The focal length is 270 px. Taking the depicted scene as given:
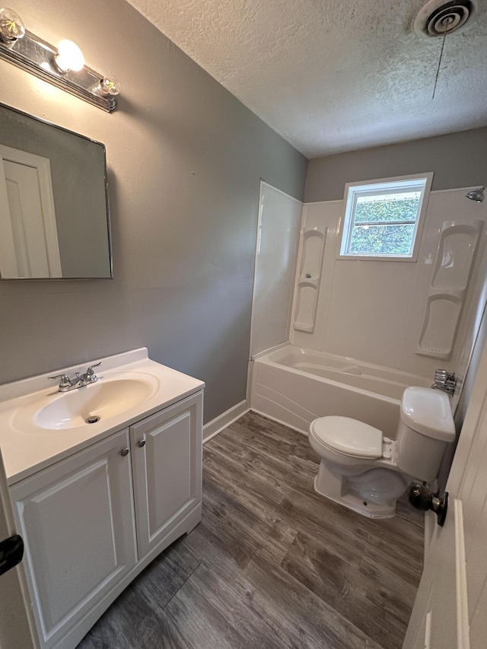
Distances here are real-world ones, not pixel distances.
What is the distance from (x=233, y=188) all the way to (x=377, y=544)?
240 cm

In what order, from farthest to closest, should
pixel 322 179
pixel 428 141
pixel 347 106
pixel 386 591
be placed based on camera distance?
pixel 322 179, pixel 428 141, pixel 347 106, pixel 386 591

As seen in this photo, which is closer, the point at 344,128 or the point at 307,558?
the point at 307,558

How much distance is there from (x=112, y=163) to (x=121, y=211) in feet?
0.71

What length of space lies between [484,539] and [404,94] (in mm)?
2348

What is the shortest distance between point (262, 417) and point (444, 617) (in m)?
2.15

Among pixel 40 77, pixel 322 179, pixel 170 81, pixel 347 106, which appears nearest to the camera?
pixel 40 77

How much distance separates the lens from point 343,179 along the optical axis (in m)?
2.64

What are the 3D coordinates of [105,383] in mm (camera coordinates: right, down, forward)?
(-672, 285, 1294)

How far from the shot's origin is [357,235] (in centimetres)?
274

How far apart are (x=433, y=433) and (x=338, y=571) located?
82cm

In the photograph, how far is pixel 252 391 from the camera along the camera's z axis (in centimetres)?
263

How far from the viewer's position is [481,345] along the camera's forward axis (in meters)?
1.38

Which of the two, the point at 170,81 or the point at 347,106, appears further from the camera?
the point at 347,106

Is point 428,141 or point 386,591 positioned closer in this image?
point 386,591

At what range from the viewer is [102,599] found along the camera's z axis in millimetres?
1035

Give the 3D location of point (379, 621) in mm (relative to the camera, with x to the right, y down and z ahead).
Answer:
(570, 1249, 1116)

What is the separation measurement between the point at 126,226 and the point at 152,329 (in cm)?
59

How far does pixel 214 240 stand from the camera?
6.24 feet

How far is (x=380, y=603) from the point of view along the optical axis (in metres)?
1.18

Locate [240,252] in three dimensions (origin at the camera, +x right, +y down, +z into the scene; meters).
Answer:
(-0.02, -0.58, 2.17)

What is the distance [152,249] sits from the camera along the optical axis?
152 cm

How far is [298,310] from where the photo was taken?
10.2ft
